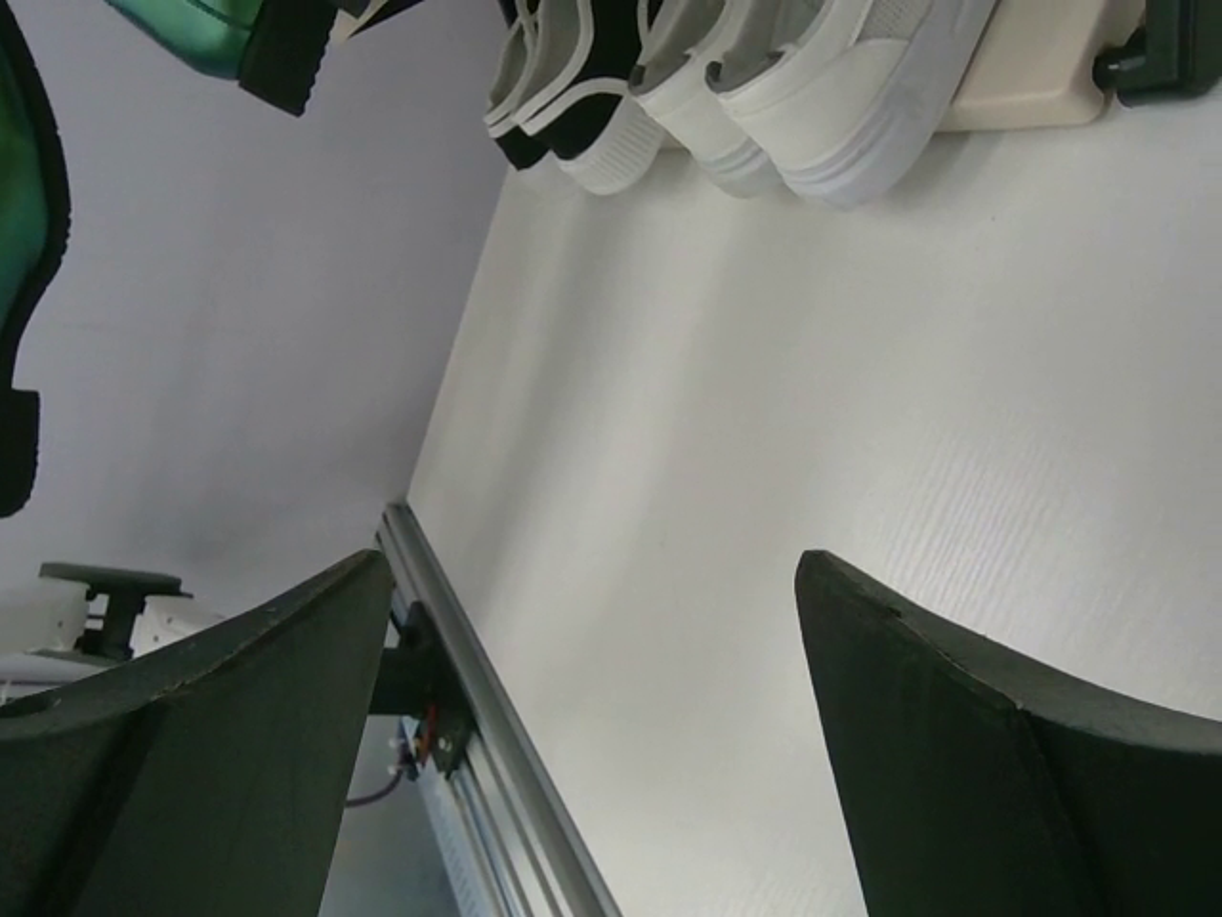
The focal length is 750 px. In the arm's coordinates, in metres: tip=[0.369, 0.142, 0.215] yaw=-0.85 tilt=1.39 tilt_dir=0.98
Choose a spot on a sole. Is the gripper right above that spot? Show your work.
Sole: at (888, 142)
Where the gripper would land: (1066, 647)
Gap right in the picture ≈ -0.002 m
Gap up in the picture ≈ 0.198 m
Picture right, in the arm's axes = (cos(yaw), sin(yaw)) = (cos(-0.85), sin(-0.85)) = (0.660, -0.751)
Picture up, in the arm's axes = (-sin(yaw), cos(yaw)) = (0.751, 0.660)
Move = gap right × picture right + gap up × picture up = -0.002 × (0.660, -0.751) + 0.198 × (0.751, 0.660) = (0.147, 0.132) m
Goal = tip + move = (0.369, 0.142) + (0.147, 0.132) = (0.516, 0.274) m
Length of the move = √(0.147² + 0.132²) = 0.198 m
Lined up (within 0.02 m)? 0.198 ≥ 0.02, so no
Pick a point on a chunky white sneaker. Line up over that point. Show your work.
Chunky white sneaker: at (842, 86)
Where the gripper would land: (1066, 647)
Gap right in the picture ≈ 0.001 m
Gap up in the picture ≈ 0.204 m
Picture right, in the arm's axes = (cos(yaw), sin(yaw)) = (cos(-0.85), sin(-0.85)) = (0.660, -0.751)
Picture up, in the arm's axes = (-sin(yaw), cos(yaw)) = (0.751, 0.660)
Move = gap right × picture right + gap up × picture up = 0.001 × (0.660, -0.751) + 0.204 × (0.751, 0.660) = (0.154, 0.134) m
Goal = tip + move = (0.369, 0.142) + (0.154, 0.134) = (0.523, 0.276) m
Length of the move = √(0.154² + 0.134²) = 0.204 m
Already lined up (within 0.02 m)? 0.204 ≥ 0.02, so no
